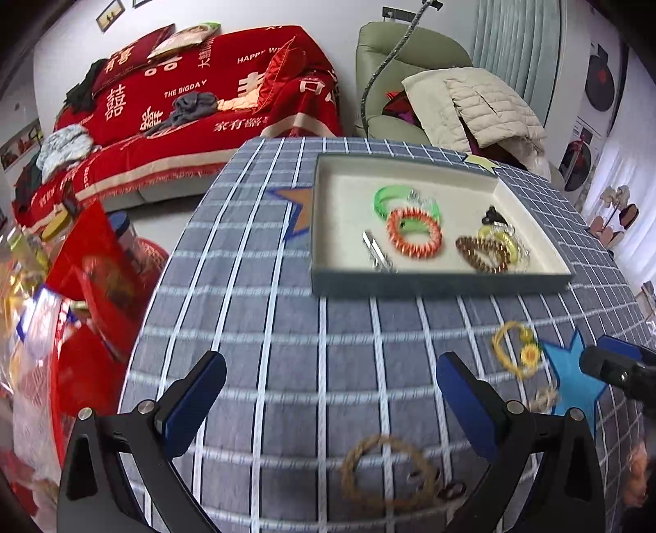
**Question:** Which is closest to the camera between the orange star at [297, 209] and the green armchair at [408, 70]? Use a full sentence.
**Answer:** The orange star at [297, 209] and the green armchair at [408, 70] differ in depth, and the closer of them is the orange star.

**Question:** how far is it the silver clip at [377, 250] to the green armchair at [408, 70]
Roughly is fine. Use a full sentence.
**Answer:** The distance of the silver clip at [377, 250] from the green armchair at [408, 70] is about 129 cm.

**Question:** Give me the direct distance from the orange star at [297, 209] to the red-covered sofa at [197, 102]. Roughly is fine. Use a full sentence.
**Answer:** The 3D distance between the orange star at [297, 209] and the red-covered sofa at [197, 102] comes to 127 cm.

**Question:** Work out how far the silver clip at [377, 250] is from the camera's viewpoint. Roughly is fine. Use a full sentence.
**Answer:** The silver clip at [377, 250] has a depth from the camera of 22 cm.

